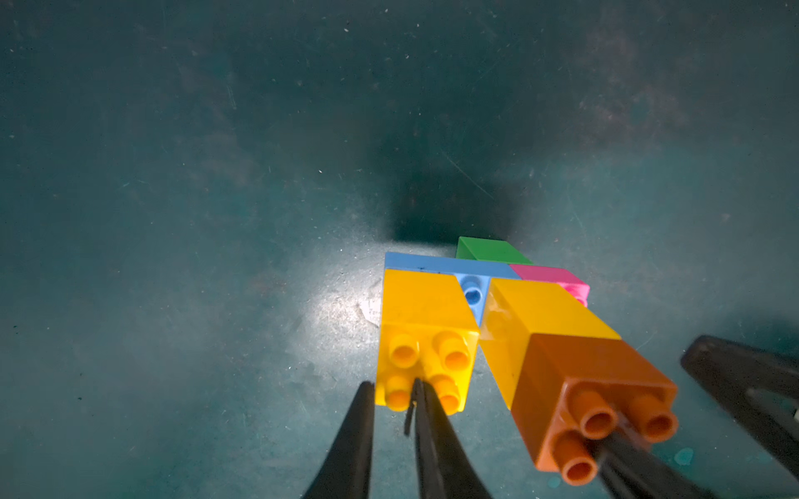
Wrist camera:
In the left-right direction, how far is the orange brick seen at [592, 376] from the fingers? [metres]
right 0.05

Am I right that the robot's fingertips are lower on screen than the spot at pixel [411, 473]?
no

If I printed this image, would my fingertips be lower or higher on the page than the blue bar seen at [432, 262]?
lower

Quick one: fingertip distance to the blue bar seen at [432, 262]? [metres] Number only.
0.06

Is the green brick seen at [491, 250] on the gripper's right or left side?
right

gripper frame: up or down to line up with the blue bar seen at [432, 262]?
up

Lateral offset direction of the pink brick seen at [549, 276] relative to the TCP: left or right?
right

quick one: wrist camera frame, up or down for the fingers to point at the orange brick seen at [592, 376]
up

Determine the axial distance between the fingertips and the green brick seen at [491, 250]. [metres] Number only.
0.08

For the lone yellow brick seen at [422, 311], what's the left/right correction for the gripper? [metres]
right 0.01

